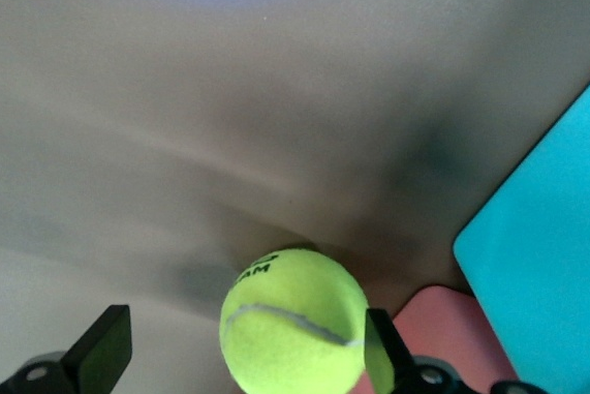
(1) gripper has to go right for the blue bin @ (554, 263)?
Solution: Yes
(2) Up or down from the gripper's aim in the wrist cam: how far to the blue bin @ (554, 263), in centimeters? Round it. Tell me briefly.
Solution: 3 centimeters up.
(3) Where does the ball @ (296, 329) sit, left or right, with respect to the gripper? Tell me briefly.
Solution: Right, I think.
